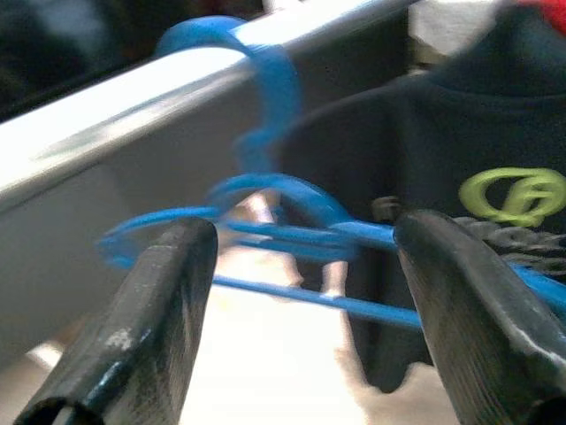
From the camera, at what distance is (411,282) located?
0.309 ft

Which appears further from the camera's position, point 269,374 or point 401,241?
point 269,374

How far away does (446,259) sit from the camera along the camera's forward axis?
0.246ft

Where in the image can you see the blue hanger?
[292, 234]

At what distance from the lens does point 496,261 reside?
6.9cm

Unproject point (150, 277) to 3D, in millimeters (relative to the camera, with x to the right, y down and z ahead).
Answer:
(-25, 12, 66)

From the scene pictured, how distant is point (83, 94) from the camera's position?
0.385ft

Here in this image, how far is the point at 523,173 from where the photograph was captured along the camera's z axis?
0.253m

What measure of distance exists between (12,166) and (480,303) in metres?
0.153

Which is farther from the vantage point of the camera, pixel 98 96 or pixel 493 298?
pixel 98 96

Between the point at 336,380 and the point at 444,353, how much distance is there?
0.858 metres

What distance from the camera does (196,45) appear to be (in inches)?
5.33

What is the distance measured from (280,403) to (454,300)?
87.7 cm

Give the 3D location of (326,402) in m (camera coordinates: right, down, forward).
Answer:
(0.089, 0.434, 0.822)

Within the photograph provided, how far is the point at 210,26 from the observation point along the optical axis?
0.133 meters

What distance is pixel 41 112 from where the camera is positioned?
113mm

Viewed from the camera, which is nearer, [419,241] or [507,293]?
[507,293]
